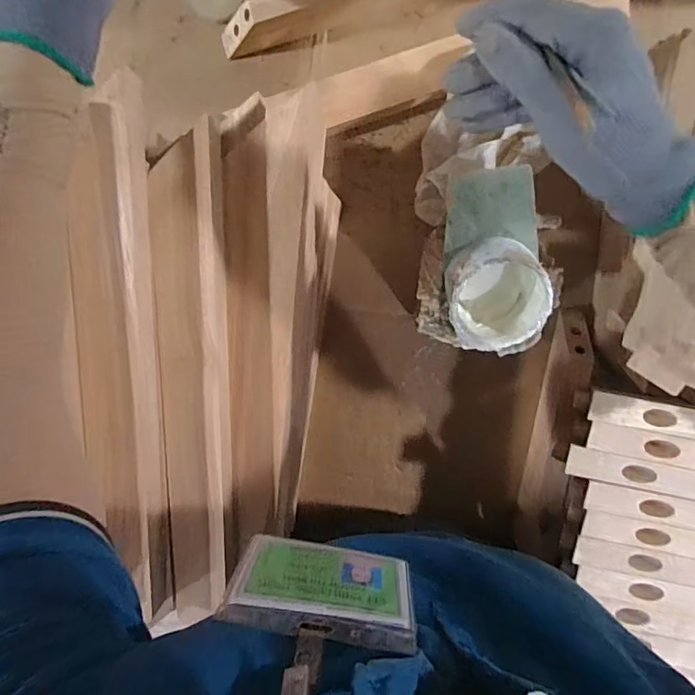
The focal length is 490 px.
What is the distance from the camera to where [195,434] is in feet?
1.43

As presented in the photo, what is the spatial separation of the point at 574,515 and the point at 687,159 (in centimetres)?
38.3

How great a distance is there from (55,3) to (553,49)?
254 mm

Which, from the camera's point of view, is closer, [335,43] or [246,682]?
[246,682]

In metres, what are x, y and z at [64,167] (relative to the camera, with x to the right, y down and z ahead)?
(-0.162, -0.104, 0.283)

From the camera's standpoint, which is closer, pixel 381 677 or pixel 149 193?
pixel 381 677

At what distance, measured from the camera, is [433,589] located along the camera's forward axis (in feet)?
0.97

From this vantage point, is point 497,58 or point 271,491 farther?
point 271,491

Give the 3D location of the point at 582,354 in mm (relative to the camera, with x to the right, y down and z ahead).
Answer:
(262, 8, 548)

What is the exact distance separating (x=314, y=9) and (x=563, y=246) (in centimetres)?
38.3

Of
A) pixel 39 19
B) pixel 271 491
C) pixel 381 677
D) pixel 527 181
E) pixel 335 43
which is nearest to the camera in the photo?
pixel 381 677

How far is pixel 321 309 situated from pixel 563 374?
290 mm

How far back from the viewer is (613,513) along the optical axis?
19.38 inches

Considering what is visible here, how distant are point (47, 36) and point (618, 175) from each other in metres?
0.30

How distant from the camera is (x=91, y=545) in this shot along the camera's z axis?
0.23 meters

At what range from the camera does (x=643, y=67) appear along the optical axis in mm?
234

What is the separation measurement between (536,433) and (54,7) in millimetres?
585

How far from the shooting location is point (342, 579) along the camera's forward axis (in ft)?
0.93

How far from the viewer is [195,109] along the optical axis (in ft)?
1.92

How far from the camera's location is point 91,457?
413mm

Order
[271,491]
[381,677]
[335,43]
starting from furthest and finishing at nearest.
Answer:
[335,43], [271,491], [381,677]

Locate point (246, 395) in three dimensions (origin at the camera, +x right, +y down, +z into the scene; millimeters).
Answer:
(-93, 45, 455)

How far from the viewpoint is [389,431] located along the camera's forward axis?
0.62 m
